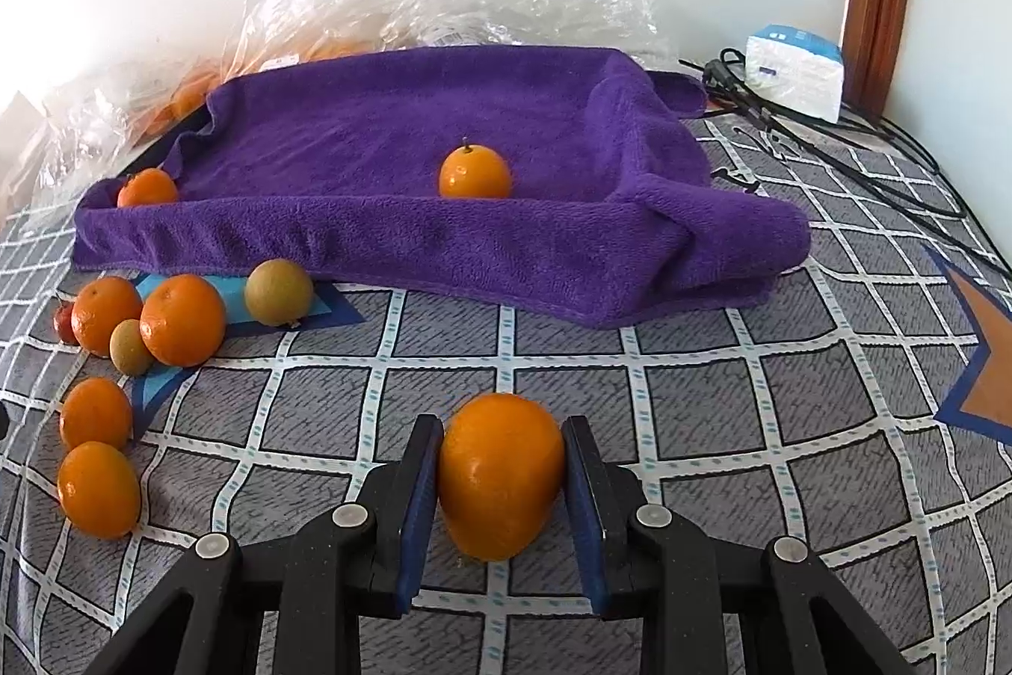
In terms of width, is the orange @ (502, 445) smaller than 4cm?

Yes.

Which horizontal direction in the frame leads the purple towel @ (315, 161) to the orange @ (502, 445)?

Right.

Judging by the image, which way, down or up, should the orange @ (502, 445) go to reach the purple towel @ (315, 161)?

Up.

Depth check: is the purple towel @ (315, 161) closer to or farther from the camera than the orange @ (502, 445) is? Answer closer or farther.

Farther.

